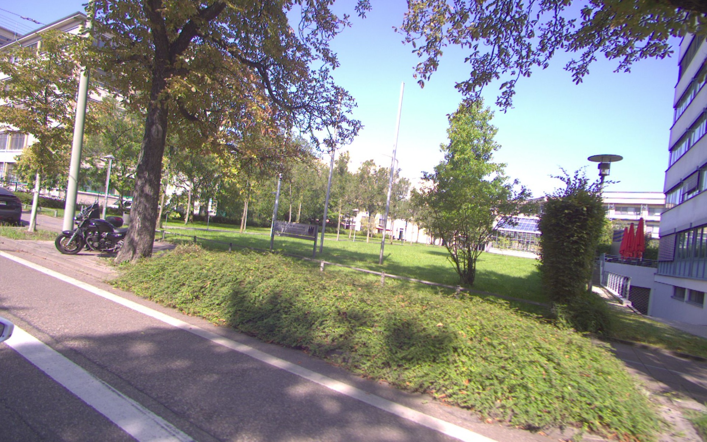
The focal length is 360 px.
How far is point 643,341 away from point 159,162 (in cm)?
1139

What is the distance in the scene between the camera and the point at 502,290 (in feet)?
40.6

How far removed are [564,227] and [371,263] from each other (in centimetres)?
941

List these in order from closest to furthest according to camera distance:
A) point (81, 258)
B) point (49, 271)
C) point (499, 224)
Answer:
1. point (49, 271)
2. point (81, 258)
3. point (499, 224)

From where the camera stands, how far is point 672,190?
25.0m

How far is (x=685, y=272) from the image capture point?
2033 centimetres

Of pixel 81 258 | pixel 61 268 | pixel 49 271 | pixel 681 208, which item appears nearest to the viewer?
pixel 49 271

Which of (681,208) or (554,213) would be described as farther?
(681,208)

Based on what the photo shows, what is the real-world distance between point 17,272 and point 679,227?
1188 inches

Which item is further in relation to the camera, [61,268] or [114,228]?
[114,228]

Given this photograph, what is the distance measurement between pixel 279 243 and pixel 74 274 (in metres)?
14.2

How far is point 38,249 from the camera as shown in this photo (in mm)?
9783

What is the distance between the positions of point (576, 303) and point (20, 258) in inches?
531

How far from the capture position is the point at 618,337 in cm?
739

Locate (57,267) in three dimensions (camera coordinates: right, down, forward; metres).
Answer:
(-6.79, 0.81, 8.30)

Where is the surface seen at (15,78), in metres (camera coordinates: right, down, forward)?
(-10.49, -4.53, 11.22)

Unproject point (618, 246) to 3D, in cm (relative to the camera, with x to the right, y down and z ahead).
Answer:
(2950, 174, 4074)

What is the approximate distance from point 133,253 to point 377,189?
33.1 meters

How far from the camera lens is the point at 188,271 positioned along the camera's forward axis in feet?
21.7

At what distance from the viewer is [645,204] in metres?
79.6

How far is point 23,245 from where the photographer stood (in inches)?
397

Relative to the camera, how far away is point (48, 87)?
40.2 ft

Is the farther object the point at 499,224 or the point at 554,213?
the point at 499,224
